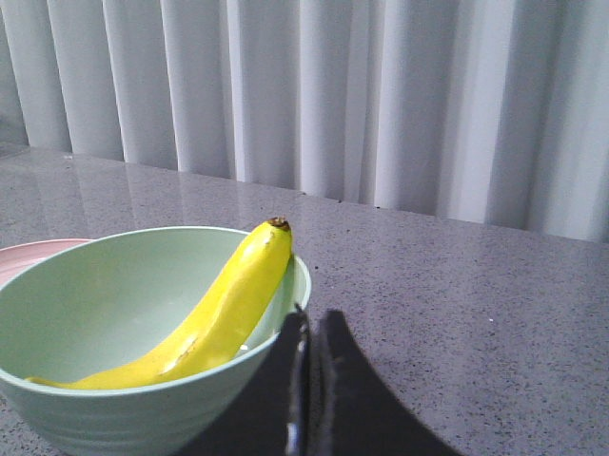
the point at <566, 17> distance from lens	55.8 centimeters
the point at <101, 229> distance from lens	63.3 centimeters
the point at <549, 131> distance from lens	60.7 centimeters
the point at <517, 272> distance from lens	52.3 centimeters
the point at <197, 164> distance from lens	87.4 centimeters
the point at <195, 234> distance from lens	38.0 centimeters
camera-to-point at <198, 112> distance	83.1 centimeters
